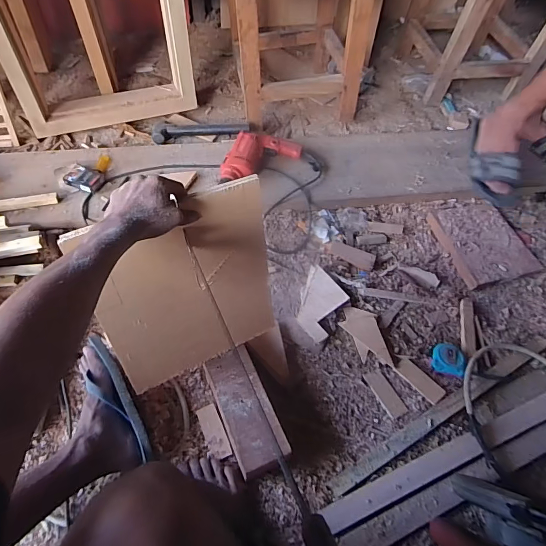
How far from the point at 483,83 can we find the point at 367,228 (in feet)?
3.207

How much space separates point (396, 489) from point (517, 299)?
56.3 cm

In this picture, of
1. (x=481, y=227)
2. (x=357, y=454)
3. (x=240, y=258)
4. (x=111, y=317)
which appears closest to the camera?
(x=111, y=317)

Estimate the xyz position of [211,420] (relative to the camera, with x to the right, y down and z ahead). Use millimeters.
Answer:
(-117, 275, 705)

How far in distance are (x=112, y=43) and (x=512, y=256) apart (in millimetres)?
1555

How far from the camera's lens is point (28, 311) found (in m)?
0.287

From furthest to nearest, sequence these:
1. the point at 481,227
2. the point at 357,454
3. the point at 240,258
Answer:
the point at 481,227 → the point at 357,454 → the point at 240,258

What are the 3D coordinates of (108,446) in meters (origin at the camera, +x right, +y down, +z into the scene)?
(-0.278, 0.289, 0.623)

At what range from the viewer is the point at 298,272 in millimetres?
930

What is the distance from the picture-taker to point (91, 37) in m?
1.079

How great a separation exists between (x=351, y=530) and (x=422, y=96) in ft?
4.512

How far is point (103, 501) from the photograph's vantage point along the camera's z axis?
23.9cm

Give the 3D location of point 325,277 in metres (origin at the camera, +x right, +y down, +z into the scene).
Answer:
(0.118, 0.008, 0.880)

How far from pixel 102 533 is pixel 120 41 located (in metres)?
1.675

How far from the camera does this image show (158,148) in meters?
1.082

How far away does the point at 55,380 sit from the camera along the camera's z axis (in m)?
0.299

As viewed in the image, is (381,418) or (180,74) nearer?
(381,418)

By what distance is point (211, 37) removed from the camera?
1.525 m

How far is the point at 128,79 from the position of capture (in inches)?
51.44

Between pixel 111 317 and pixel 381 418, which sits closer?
pixel 111 317

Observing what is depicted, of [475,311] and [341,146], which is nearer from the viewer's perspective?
[475,311]

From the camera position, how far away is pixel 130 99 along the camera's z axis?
1.147 metres

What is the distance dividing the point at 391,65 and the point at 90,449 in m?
1.641
